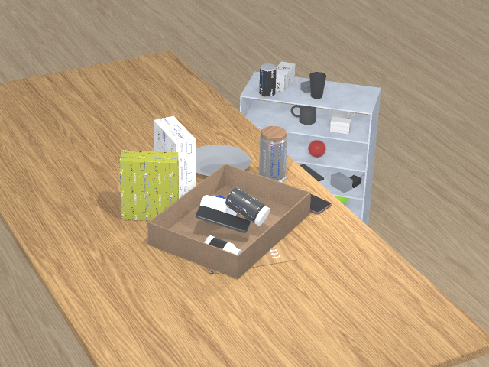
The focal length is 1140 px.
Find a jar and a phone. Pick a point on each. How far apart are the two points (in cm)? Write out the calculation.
Jar: at (273, 152), depth ≈ 348.9 cm
Phone: at (222, 219), depth ≈ 323.6 cm
Offset across the image ≈ 24.7 cm
Depth offset = 348.9 - 323.6 = 25.3 cm
Distance = √(offset across the image² + depth offset²) = √(24.7² + 25.3²) = 35.4 cm
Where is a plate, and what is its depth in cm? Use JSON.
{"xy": [219, 157], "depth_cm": 364.9}
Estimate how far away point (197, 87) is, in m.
4.100
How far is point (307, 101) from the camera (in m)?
4.586
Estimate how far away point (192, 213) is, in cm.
336.0
